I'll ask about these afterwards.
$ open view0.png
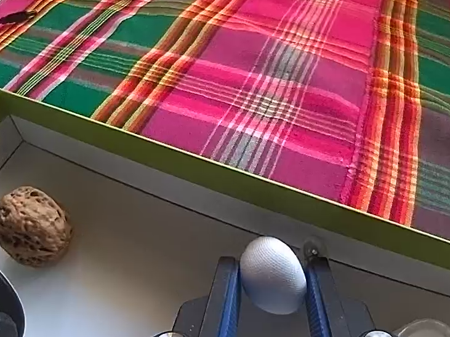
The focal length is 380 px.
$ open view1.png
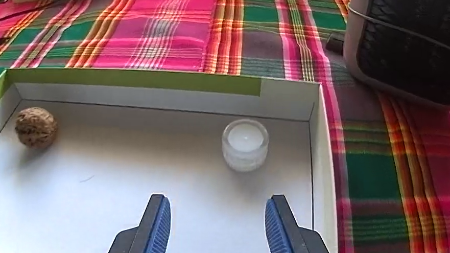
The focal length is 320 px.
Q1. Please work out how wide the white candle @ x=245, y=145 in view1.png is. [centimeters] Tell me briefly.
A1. Roughly 2.6 cm.

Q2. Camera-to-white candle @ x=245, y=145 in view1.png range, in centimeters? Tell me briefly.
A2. I'd say 17.6 cm.

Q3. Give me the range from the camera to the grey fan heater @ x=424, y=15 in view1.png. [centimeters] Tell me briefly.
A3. Approximately 16.5 cm.

